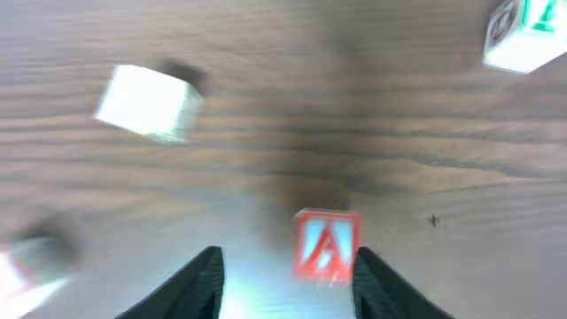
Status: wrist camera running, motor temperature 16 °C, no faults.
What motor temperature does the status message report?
16 °C
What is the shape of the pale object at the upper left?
Roughly a cube
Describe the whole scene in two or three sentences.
Several small blocks are spread out on a brown surface with a wood-grain look, seen from above in a blurry photo. One block shows a red and white face with a letter on it, and another at the upper right has a green marking. Two dark gripper fingertips reach in from the bottom edge.
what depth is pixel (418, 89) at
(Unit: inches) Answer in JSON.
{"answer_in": 7.0}
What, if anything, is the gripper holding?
The gripper isn't holding anything; its fingers are open.
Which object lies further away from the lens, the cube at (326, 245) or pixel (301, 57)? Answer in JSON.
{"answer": "pixel (301, 57)"}
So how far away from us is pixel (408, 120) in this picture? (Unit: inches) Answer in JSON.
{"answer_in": 6.9}
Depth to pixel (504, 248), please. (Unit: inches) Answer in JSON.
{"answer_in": 6.4}
